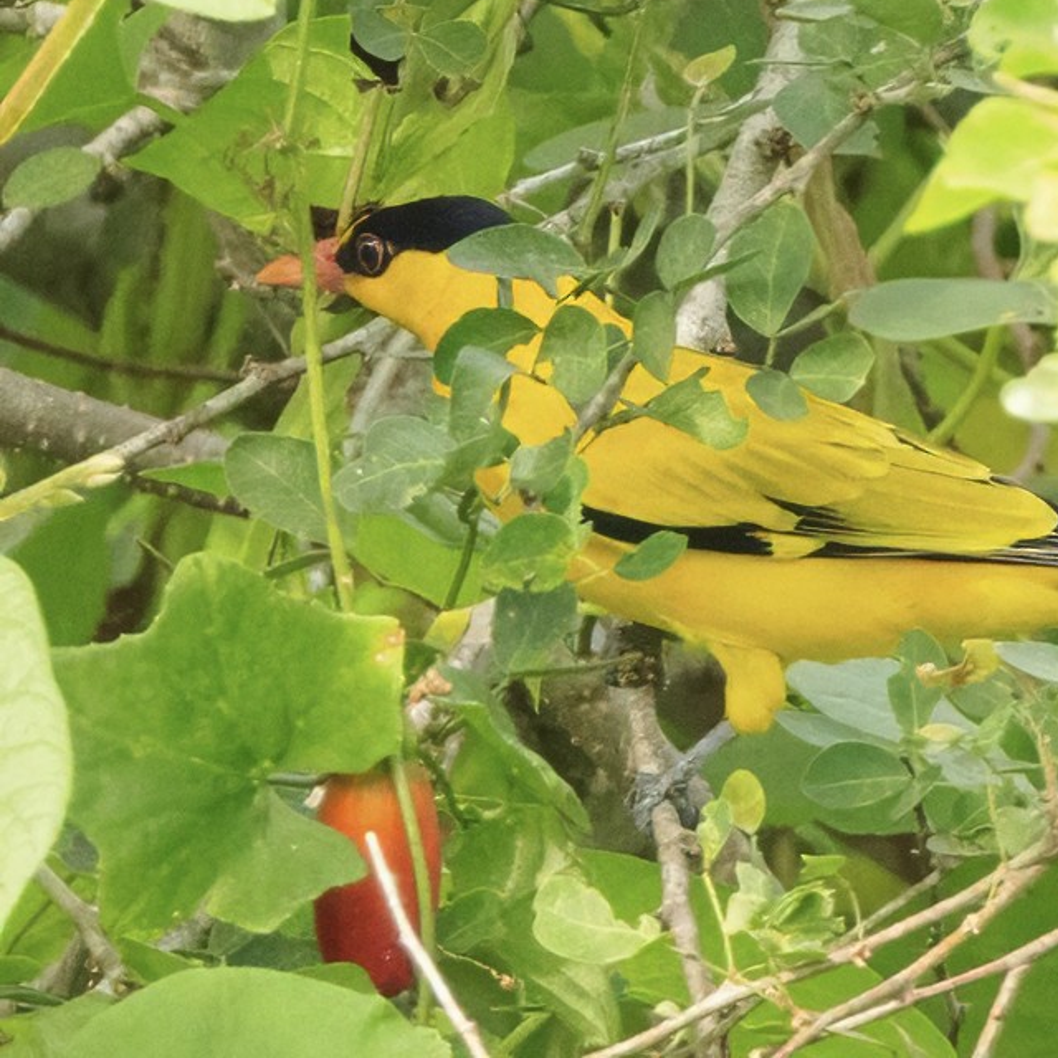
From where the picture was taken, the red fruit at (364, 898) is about 61.1 centimetres away.
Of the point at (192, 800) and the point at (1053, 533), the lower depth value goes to the point at (192, 800).
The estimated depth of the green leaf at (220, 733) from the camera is 59.6 centimetres.
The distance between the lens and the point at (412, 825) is 59.5 centimetres.
